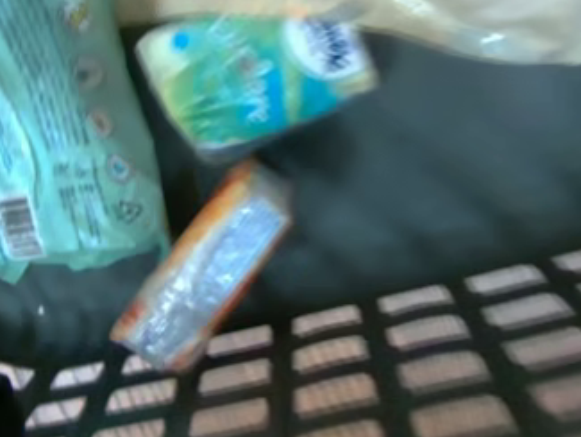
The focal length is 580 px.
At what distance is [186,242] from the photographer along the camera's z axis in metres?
0.21

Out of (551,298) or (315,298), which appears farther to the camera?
(315,298)

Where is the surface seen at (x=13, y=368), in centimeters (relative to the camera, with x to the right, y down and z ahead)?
(-12.2, 6.6, 26.0)

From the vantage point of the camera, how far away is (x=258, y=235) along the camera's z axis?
203 millimetres

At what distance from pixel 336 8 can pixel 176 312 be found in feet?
0.40

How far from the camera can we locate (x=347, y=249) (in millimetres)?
253

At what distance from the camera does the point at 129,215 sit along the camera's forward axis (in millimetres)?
229

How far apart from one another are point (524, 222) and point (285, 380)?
120 millimetres

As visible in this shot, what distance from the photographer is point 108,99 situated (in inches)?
8.48

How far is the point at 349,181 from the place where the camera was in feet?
0.81

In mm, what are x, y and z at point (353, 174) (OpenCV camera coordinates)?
(27, -19, 246)

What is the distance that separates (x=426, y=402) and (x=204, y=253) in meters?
0.09

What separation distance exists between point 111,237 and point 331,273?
9.3 cm

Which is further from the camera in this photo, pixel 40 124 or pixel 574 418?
pixel 40 124

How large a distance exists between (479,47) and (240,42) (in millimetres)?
91

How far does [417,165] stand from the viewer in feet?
0.80

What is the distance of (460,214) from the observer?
0.25 m

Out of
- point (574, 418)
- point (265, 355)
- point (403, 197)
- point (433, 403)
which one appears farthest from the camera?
point (403, 197)

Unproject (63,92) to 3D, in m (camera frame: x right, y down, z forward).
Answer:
(-0.082, -0.046, 0.212)

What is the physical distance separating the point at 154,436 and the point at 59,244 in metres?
0.09

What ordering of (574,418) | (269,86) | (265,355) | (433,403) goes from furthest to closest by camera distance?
(265,355) > (269,86) > (433,403) > (574,418)

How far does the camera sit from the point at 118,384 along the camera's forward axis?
0.23 meters

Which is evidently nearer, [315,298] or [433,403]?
[433,403]
